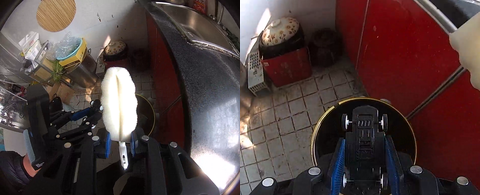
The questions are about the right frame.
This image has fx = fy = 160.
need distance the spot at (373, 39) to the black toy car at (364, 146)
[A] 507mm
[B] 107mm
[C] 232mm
[A] 507mm

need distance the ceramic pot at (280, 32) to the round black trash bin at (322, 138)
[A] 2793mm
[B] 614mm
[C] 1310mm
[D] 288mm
[B] 614mm

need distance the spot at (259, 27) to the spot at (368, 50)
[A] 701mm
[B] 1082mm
[A] 701mm

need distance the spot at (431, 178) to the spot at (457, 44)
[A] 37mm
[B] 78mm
[B] 78mm

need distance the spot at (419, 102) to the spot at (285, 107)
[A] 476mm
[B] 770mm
[B] 770mm

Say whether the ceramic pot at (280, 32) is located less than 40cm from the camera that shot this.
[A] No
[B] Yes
[A] No

